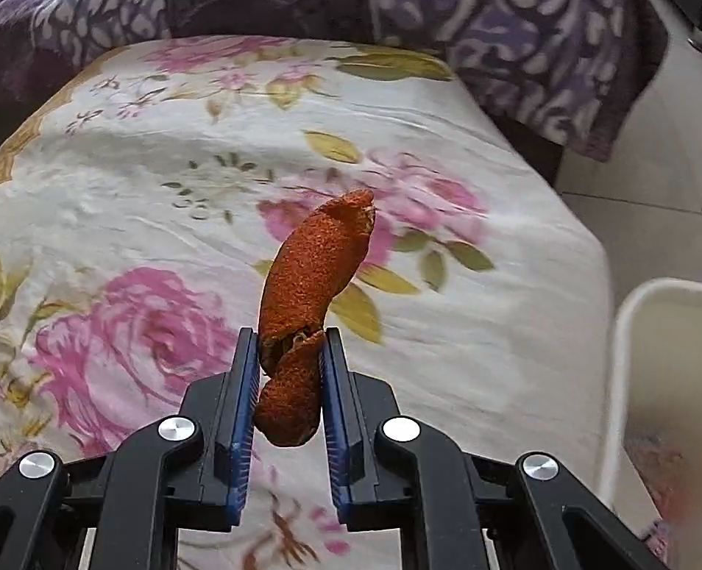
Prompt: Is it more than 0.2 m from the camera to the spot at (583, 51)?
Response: Yes.

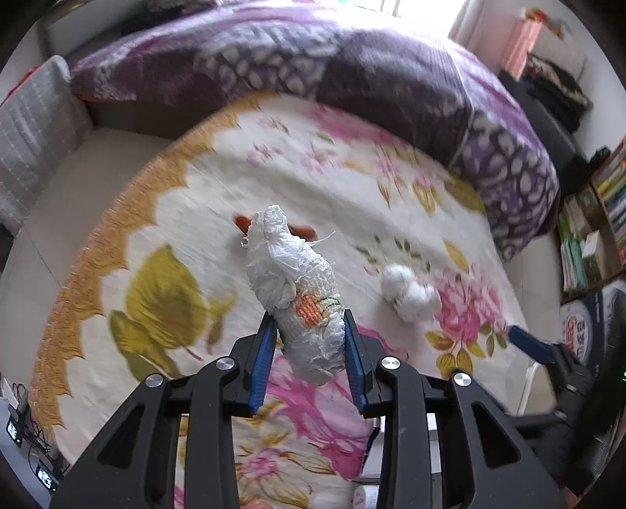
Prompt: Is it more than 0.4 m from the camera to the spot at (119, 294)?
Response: No.

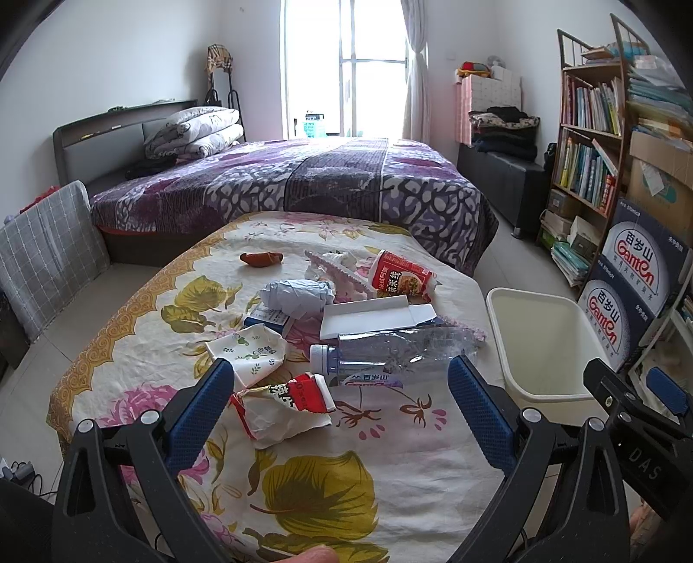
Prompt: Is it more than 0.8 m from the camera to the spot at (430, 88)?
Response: Yes.

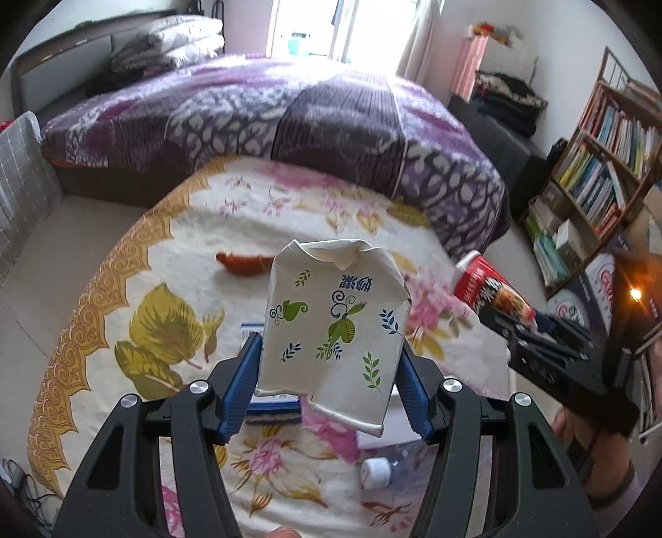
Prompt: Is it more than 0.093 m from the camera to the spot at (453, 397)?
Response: No.

